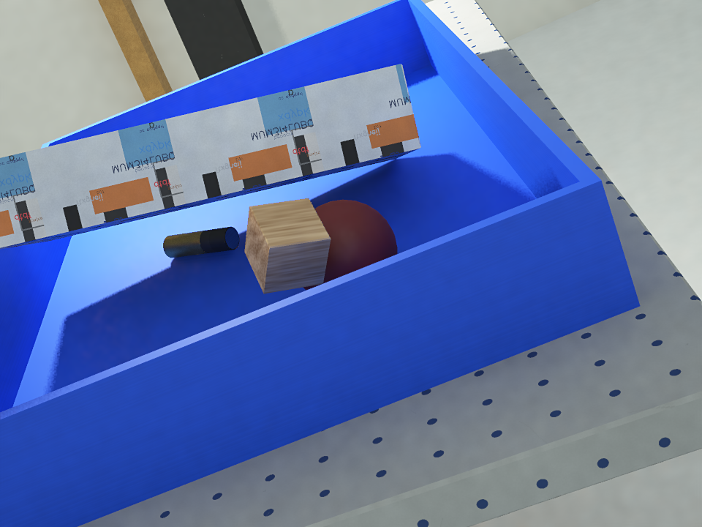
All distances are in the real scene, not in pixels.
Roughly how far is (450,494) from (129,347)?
1.100 ft

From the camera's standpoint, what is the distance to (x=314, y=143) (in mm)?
725

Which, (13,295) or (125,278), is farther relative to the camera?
(125,278)

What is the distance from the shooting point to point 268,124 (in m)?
0.723

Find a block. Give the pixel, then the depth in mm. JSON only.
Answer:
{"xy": [287, 245], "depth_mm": 628}

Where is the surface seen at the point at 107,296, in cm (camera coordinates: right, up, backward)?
(-19.3, -2.6, -89.3)

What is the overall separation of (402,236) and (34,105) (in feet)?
10.458

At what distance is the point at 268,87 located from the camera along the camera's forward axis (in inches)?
44.35

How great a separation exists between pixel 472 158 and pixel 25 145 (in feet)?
10.349

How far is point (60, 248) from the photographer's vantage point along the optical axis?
3.353ft

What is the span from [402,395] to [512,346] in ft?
0.209

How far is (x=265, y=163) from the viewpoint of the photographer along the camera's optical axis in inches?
28.53

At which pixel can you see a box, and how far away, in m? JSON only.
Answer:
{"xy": [205, 157], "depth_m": 0.723}

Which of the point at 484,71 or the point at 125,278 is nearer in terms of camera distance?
the point at 484,71

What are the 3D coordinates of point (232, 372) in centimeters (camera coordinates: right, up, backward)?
(-6.1, -5.6, -58.1)

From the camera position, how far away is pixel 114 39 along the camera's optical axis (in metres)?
3.720

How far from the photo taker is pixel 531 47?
3837 mm

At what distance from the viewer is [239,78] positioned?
1120mm

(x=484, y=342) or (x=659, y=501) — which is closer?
(x=484, y=342)
